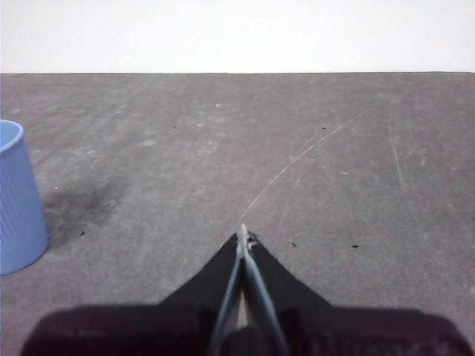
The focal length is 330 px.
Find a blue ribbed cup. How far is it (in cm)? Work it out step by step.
Position in the image: (24, 235)
Endpoints: (24, 139), (24, 267)
Apparent size = 267 - 139 = 128 px
Physical size ~ 10.6 cm
Distance = focal length * physical size / apparent size = 330 * 10.6 / 128 = 27.3 cm
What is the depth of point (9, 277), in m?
0.27
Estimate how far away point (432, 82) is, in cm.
63.6
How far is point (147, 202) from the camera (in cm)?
35.0
